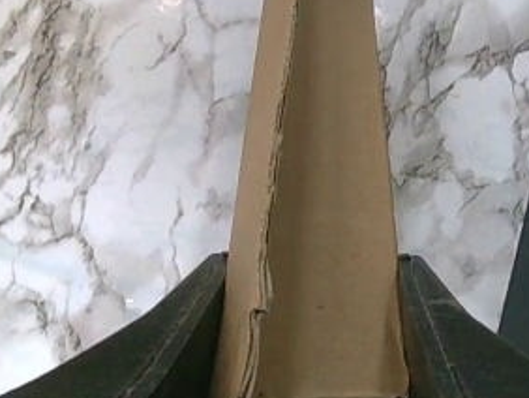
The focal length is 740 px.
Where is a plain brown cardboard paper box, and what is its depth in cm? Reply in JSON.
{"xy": [308, 397], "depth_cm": 11.0}
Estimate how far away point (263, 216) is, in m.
0.133
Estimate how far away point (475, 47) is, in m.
0.368
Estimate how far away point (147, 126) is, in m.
0.364
